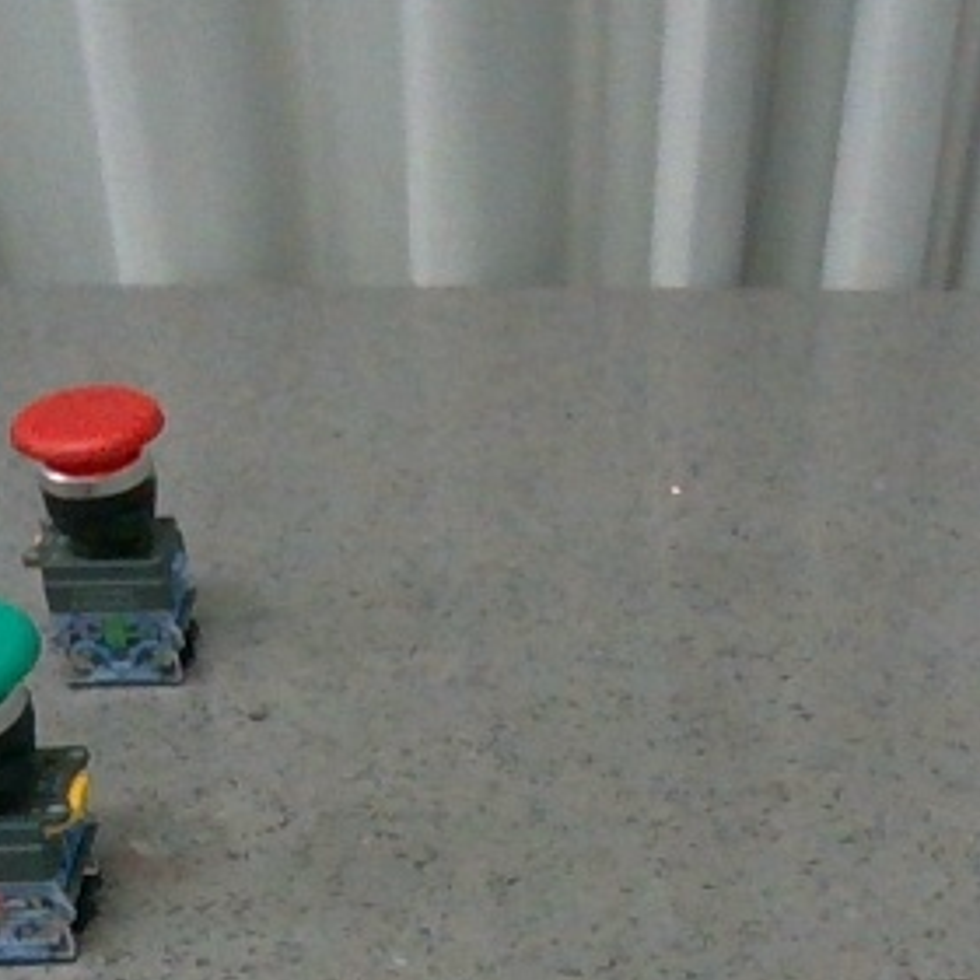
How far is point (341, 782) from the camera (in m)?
0.352
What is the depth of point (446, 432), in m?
0.526
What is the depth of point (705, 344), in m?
0.604
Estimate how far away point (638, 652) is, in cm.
40.1
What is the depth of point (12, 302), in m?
0.632
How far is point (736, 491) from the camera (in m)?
0.486
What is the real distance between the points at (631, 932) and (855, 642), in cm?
13.9
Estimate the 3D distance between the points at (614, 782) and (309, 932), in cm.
8.9
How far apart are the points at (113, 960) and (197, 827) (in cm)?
4.5
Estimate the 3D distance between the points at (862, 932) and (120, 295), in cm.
48.5
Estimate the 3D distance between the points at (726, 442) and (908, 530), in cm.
8.6
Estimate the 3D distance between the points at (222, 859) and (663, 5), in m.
0.466
